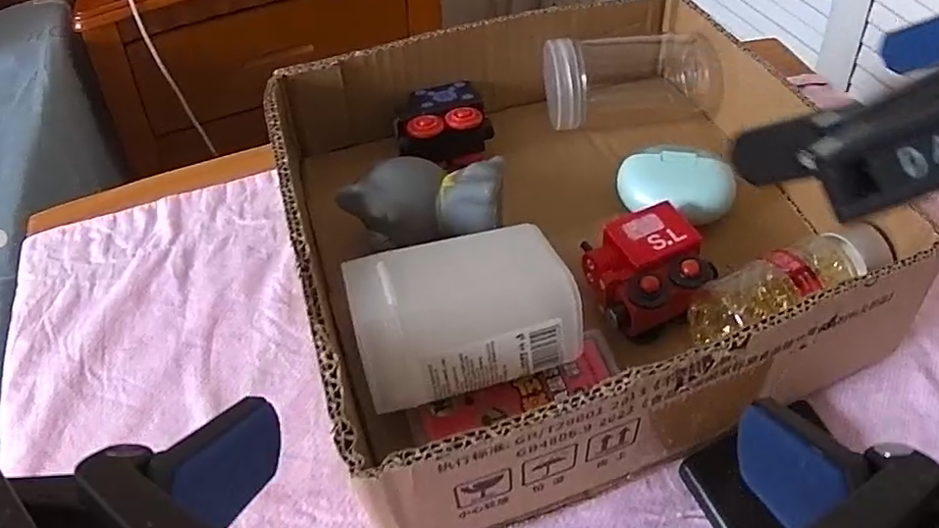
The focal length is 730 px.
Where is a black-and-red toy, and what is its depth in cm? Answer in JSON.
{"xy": [444, 124], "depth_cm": 37.9}
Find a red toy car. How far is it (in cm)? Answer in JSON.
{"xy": [646, 270], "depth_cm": 30.2}
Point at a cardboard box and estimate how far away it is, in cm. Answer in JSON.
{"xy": [678, 395], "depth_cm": 24.0}
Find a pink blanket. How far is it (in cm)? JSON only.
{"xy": [166, 310], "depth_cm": 34.2}
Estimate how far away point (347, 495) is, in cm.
27.3
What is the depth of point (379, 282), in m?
0.270
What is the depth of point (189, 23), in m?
0.802
